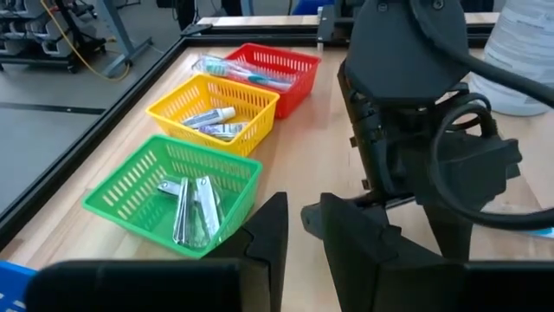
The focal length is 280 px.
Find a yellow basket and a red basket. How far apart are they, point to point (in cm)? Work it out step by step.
Yellow basket: pixel (209, 92), depth ≈ 44.5 cm
Red basket: pixel (283, 63), depth ≈ 48.1 cm
Gap across the image ≈ 13.2 cm
Depth gap = 48.1 − 44.5 = 3.6 cm
Distance = √(gap across the image² + depth gap²) = √(13.2² + 3.6²) = 13.7 cm
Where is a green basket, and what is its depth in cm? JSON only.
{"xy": [127, 200], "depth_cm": 31.5}
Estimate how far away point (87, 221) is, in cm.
32.7
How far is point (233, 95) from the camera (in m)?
0.42
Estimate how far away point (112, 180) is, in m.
0.30
